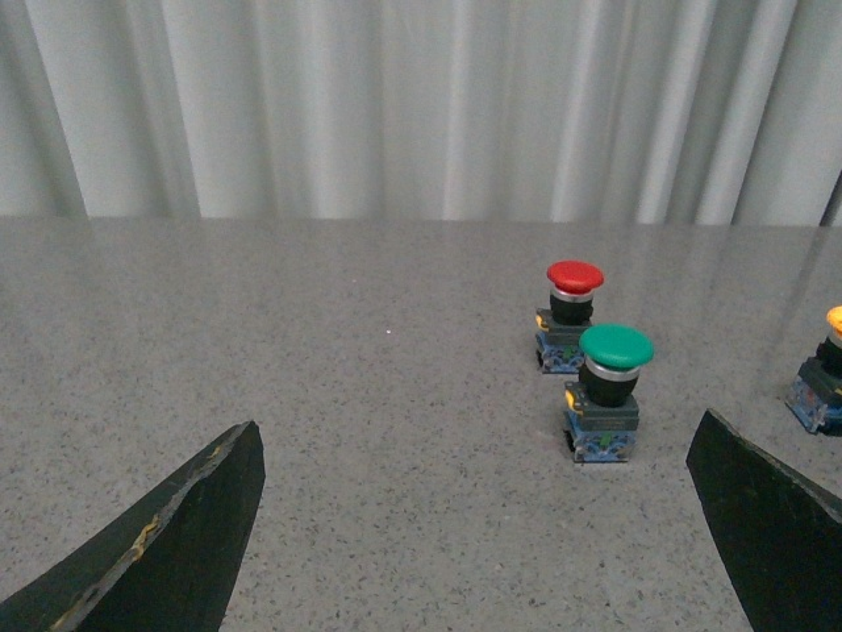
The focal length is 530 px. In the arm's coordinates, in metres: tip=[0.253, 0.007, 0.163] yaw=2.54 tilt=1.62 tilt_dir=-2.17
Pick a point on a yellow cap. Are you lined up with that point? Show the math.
Yellow cap: pixel (834, 316)
Where the gripper would land if lowered straight down: below the picture
Gap right in the picture ≈ 0.244 m
Gap up in the picture ≈ 0.201 m
Picture right, in the arm's axes = (cos(yaw), sin(yaw)) = (cos(2.54), sin(2.54)) = (-0.824, 0.566)
Picture up, in the arm's axes = (-sin(yaw), cos(yaw)) = (-0.566, -0.824)
Move = gap right × picture right + gap up × picture up = 0.244 × (-0.824, 0.566) + 0.201 × (-0.566, -0.824) = (-0.315, -0.028) m
Goal = tip + move = (0.253, 0.007) + (-0.315, -0.028) = (-0.062, -0.021) m
Distance to move = √((-0.315)² + (-0.028)²) = 0.316 m
Lined up (within 0.02 m)? 0.316 ≥ 0.02, so no
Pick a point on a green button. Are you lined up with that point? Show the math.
Green button: pixel (621, 348)
Where the gripper would land if lowered straight down: below the picture
Gap right in the picture ≈ 0.099 m
Gap up in the picture ≈ 0.159 m
Picture right, in the arm's axes = (cos(yaw), sin(yaw)) = (cos(2.54), sin(2.54)) = (-0.824, 0.566)
Picture up, in the arm's axes = (-sin(yaw), cos(yaw)) = (-0.566, -0.824)
Move = gap right × picture right + gap up × picture up = 0.099 × (-0.824, 0.566) + 0.159 × (-0.566, -0.824) = (-0.172, -0.075) m
Goal = tip + move = (0.253, 0.007) + (-0.172, -0.075) = (0.081, -0.068) m
Distance to move = √((-0.172)² + (-0.075)²) = 0.188 m
Lined up (within 0.02 m)? 0.188 ≥ 0.02, so no
